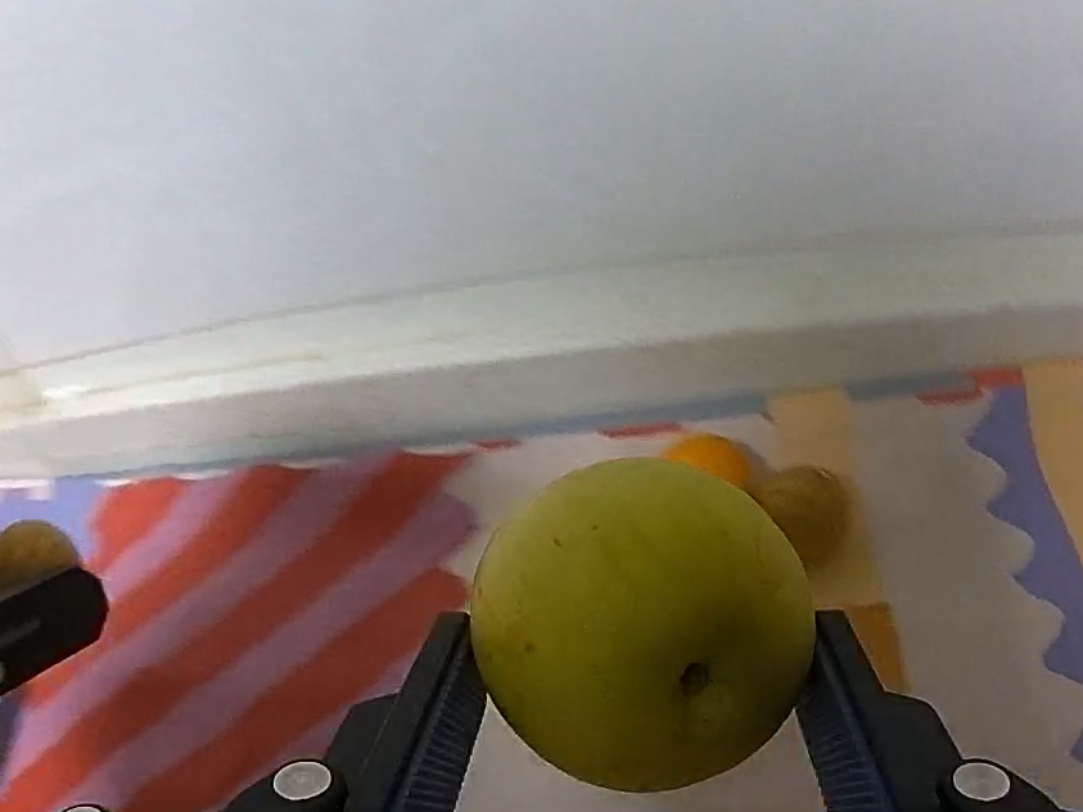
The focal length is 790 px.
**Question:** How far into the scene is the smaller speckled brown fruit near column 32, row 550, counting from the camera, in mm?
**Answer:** 142 mm.

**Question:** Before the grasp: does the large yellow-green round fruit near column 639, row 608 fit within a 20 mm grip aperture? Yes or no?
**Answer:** no

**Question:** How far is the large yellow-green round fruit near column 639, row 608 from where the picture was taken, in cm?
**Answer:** The depth is 9 cm.

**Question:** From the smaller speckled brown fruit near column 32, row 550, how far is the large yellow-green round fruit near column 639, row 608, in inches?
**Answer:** Approximately 6 in.

